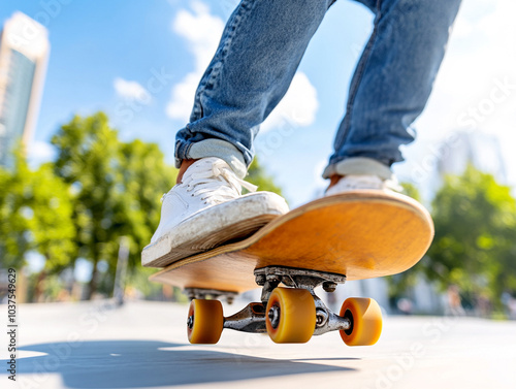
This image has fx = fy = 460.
depth of the white sneaker at <207, 213> (cm) ... 59
lens-to-jeans cuff at <215, 152> distance (cm) ... 67
camera range to the skateboard at <304, 267> (cm) ... 63
farther from lens, the spot at <411, 215> or the spot at <453, 7> ... spot at <453, 7>
distance from camera to the spot at <387, 122> (cm) ... 57
estimated 3D distance, the skateboard at <304, 267> to the white sneaker at <207, 213> (cm) ... 16
camera range to the spot at <307, 324> (cm) ... 58
